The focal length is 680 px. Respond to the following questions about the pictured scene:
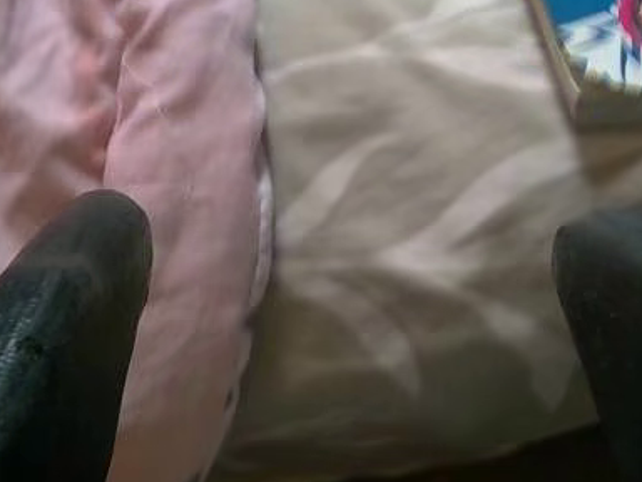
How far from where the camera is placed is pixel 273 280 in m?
0.22

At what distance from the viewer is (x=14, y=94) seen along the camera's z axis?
0.21 metres

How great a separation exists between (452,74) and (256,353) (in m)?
0.12

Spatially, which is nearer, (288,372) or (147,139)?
(147,139)

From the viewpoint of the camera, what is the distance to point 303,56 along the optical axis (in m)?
0.24

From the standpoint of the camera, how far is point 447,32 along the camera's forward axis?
0.824 feet

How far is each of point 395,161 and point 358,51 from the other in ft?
0.15

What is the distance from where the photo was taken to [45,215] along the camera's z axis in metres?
0.20

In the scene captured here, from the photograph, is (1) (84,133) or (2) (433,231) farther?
(2) (433,231)

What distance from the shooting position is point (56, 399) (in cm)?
6.5

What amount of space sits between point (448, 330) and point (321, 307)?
0.04m

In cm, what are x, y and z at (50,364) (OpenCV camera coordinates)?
(-2.5, 1.2, 6.3)

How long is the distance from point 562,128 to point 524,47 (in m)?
0.03

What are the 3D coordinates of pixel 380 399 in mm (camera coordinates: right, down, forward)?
(20, 55, 240)

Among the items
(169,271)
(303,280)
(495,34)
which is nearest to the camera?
(169,271)

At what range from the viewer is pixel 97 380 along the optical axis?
77 mm

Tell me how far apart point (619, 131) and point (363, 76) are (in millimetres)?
92

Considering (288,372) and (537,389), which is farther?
(537,389)

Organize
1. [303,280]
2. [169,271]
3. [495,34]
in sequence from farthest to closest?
[495,34]
[303,280]
[169,271]

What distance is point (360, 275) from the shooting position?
22.8 centimetres

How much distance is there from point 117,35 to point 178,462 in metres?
0.13

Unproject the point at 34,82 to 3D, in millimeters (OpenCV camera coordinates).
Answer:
(-91, -50, 208)

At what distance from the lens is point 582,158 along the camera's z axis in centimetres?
23.5
